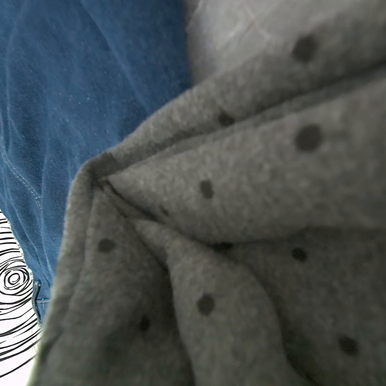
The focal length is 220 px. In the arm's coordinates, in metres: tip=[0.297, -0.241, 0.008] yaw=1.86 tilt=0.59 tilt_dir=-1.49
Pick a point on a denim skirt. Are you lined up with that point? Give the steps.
Denim skirt: pixel (57, 83)
Going straight down, the gripper lands at: (213, 315)
Offset right in the image ≈ -0.087 m
Offset up in the image ≈ 0.091 m
Image right, in the arm's axes = (cos(yaw), sin(yaw)) = (cos(1.86), sin(1.86)) = (-0.285, 0.958)
Image up, in the arm's axes = (-sin(yaw), cos(yaw)) = (-0.958, -0.285)
Move = offset right * image right + offset up * image up = -0.087 * (-0.285, 0.958) + 0.091 * (-0.958, -0.285) = (-0.062, -0.109) m
New position = tip + move = (0.297, -0.241) + (-0.062, -0.109) = (0.235, -0.350) m
Length of the move = sqrt((-0.062)^2 + (-0.109)^2) = 0.125 m
Lined up (within 0.02 m)? 0.125 >= 0.02, so no
